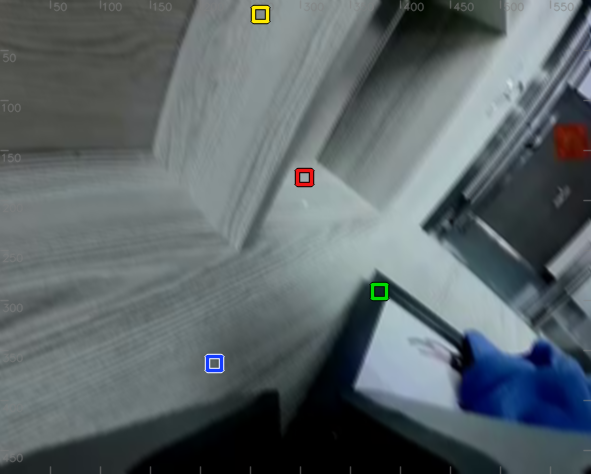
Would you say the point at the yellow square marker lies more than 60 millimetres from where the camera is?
Yes
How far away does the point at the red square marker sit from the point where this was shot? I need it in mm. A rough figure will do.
346 millimetres
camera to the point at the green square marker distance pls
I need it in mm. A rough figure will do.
196 millimetres
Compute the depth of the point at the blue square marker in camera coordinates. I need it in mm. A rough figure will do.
111 millimetres
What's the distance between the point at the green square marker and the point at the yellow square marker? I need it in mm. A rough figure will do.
189 millimetres
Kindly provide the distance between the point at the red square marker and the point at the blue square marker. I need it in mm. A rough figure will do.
270 millimetres
